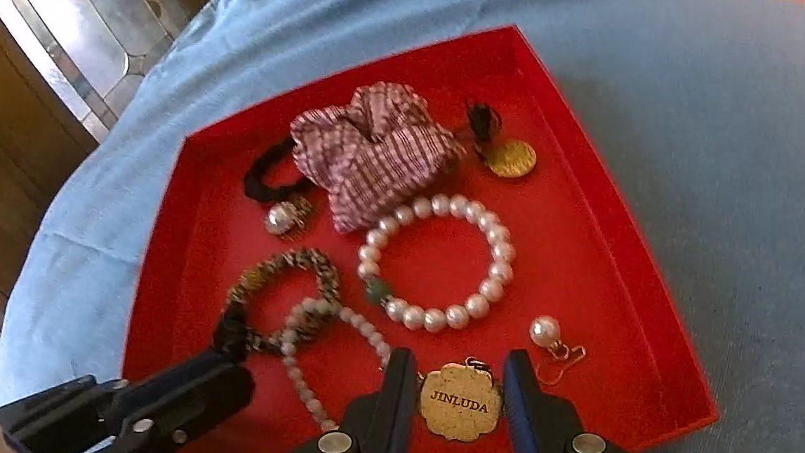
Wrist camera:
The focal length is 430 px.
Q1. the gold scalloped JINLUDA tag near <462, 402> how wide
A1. 0.9 in

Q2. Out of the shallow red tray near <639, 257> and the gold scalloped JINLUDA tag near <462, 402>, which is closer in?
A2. the gold scalloped JINLUDA tag

